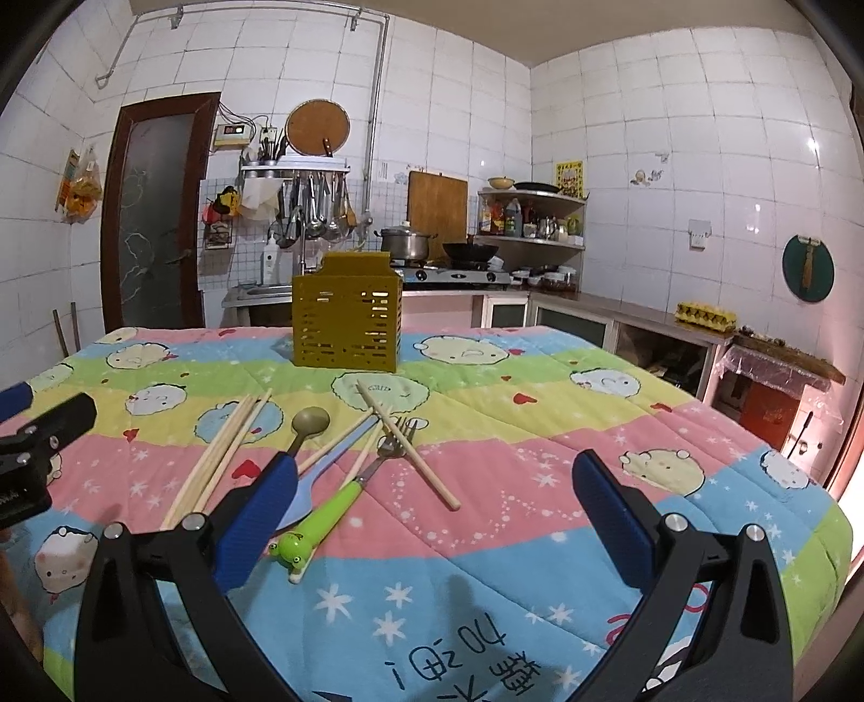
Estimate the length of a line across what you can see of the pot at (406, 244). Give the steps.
Actual span ≈ 28.3 cm
Edges: (375, 231), (429, 251)
Apparent span = √((429 − 375)² + (251 − 231)²) = 58 px
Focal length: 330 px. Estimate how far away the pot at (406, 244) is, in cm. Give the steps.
Distance from the camera = focal length × actual span ÷ apparent span = 330 × 28.3 ÷ 58 = 161.0 cm
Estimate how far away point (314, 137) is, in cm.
144.9
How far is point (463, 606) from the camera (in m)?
0.130
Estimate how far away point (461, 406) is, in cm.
34.8
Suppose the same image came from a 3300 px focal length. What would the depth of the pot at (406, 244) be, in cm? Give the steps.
Distance from the camera = focal length × actual span ÷ apparent span = 3300 × 28.3 ÷ 58 = 1610.2 cm
